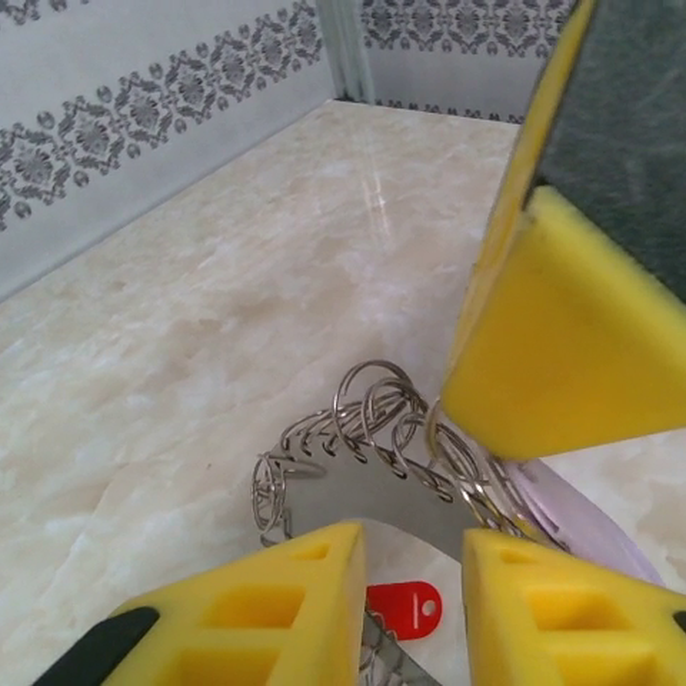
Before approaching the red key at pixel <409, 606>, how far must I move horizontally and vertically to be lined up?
0.1 inches to the left, then 4.9 inches down
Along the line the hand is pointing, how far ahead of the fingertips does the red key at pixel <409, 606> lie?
about 3.6 inches
